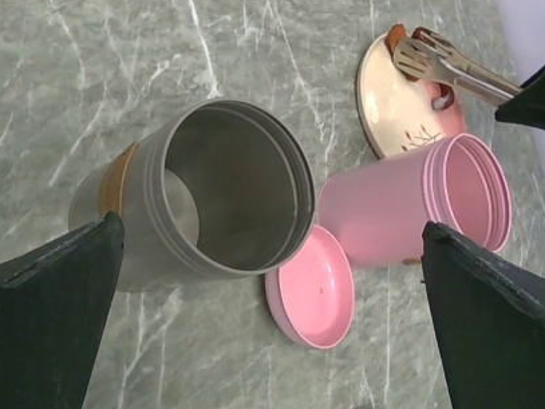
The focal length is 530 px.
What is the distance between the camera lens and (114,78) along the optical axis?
431 millimetres

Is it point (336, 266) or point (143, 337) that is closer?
point (143, 337)

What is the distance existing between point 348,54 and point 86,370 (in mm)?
551

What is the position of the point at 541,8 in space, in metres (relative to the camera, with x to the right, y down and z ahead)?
(0.477, -0.346, 0.884)

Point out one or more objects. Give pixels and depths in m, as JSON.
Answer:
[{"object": "grey metal canister", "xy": [220, 192], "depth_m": 0.410}, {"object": "pink lunch box", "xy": [421, 205], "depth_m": 0.437}]

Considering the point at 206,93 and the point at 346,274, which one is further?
the point at 346,274

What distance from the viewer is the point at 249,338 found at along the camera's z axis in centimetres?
46.7

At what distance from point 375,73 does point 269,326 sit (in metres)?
0.34

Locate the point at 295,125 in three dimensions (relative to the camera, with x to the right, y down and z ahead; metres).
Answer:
(0.024, -0.083, 0.544)

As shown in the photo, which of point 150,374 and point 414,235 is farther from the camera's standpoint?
point 414,235

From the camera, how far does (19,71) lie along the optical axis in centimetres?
38.6

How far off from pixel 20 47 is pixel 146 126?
0.11m

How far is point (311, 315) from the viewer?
502 millimetres

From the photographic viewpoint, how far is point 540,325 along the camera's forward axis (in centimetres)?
7.9

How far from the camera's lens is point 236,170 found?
377mm

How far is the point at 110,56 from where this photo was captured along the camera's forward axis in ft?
1.42

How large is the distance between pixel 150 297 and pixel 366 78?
363 millimetres

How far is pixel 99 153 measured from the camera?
1.357 ft
